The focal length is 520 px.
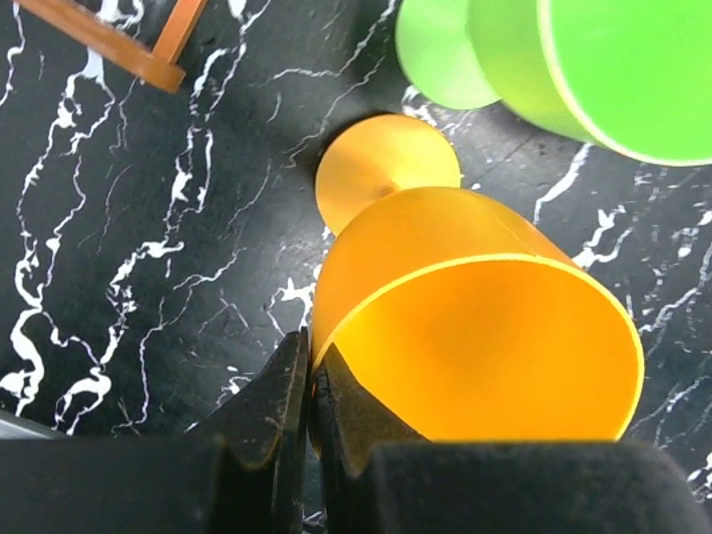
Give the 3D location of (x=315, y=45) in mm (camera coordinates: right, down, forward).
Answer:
(-20, -110, 262)

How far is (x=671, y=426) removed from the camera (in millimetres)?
372

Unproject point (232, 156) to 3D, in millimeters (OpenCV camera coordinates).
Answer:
(-65, -58, 274)

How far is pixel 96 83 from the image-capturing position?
25.3 cm

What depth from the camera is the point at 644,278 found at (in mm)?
330

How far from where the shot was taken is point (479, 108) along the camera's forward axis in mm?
283

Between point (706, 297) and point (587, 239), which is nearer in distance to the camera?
point (587, 239)

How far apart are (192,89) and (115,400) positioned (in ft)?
0.633

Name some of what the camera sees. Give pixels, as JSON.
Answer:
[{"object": "green glass", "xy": [595, 53]}, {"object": "orange wine glass", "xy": [475, 320]}]

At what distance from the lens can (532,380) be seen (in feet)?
0.526

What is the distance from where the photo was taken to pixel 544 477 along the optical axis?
3.2cm

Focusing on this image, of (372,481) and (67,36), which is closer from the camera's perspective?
(372,481)

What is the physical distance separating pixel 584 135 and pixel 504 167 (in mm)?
169

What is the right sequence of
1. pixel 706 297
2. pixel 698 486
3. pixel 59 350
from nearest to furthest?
pixel 59 350, pixel 706 297, pixel 698 486

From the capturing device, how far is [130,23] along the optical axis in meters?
0.246

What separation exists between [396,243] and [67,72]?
0.217 metres

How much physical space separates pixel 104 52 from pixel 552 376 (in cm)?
20.9

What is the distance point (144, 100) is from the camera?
25.9 centimetres
